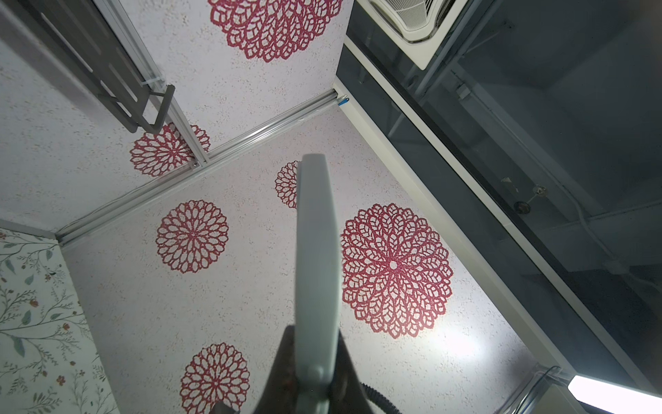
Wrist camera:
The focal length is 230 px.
[INFO] the spot at pixel (249, 215) to the spot at pixel (242, 74) straight line (cm): 36.9
[INFO] the spot at pixel (563, 123) to the spot at pixel (165, 76) straight line (cm): 255.5
[INFO] the spot at pixel (557, 383) to the spot at pixel (104, 307) straight line (cm): 123.6
